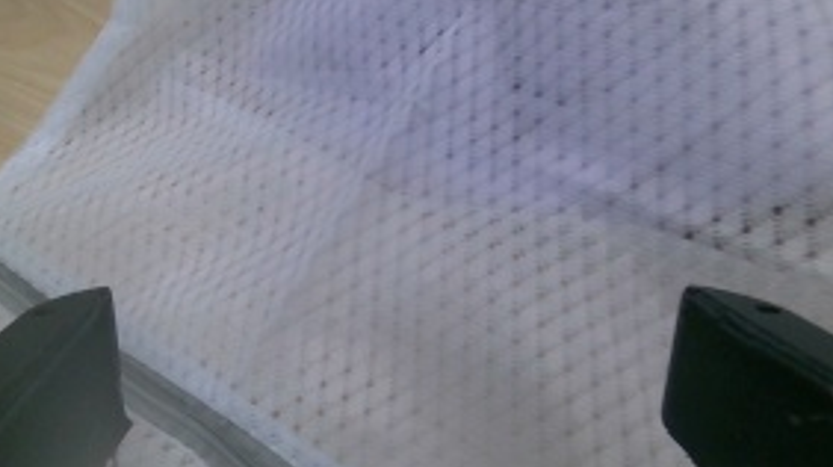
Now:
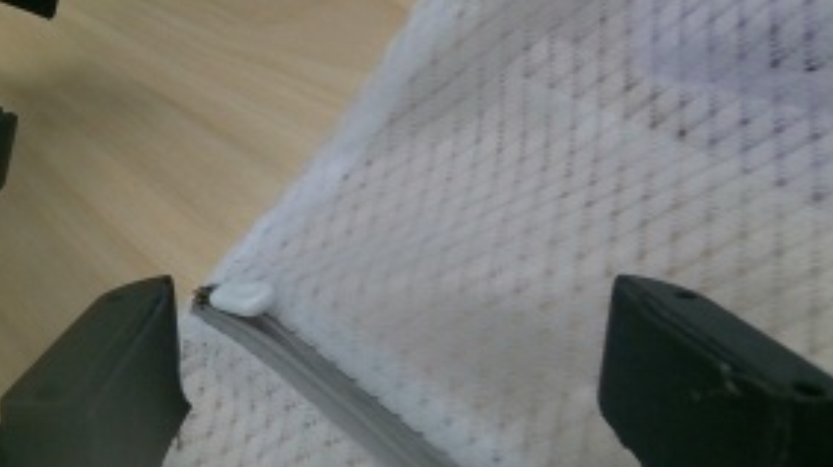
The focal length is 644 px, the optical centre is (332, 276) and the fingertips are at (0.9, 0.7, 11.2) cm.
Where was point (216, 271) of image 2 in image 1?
out of view
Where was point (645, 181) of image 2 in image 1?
[246, 146]
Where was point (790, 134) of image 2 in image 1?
[338, 114]
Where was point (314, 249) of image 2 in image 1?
[18, 201]
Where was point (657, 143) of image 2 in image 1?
[255, 121]
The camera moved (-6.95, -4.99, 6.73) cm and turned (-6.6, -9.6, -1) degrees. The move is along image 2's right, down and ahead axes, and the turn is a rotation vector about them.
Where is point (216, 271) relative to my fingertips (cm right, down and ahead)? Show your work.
In image 1: out of view, so can't triangulate
Depth: about 18.8 cm
Right of the camera = (x - centre x) * depth / focal length = (216 - 332) * 18.8 / 644 = -3.4 cm
Down from the camera = (y - centre y) * depth / focal length = (271 - 276) * 18.8 / 644 = -0.1 cm
From the fingertips = (right, down, depth) - fingertips = (-3.4, -0.1, 18.8) - (0.9, 0.7, 11.2) = (-4.3, -0.8, 7.6) cm
Between the fingers? no
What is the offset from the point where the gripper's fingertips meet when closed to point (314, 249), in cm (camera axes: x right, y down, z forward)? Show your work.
In image 1: (18, 201)
Lens distortion: small
Corrected for the turn = (18, 201) rotated by (6.6, 9.6, 1) degrees = (140, 127)
Disparity in x = 140 - 314 = -174 px
Pixels from centre = 140 - 332 = -192 px
Depth = (focal length * move right - pixels from centre * move ahead) / disparity = (644 * (-6.95) - (-192) * 6.73) / (-174) = (-4475.8 - (-1292.16)) / (-174) = -3183.64 / (-174) = 18.3 cm
Right of the camera = (x - centre x) * depth / focal length = (314 - 332) * 18.3 / 644 = -0.5 cm
Down from the camera = (y - centre y) * depth / focal length = (249 - 276) * 18.3 / 644 = -0.8 cm
From the fingertips = (right, down, depth) - fingertips = (-0.5, -0.8, 18.3) - (0.9, 0.7, 11.2) = (-1.4, -1.5, 7.1) cm
Between the fingers? no
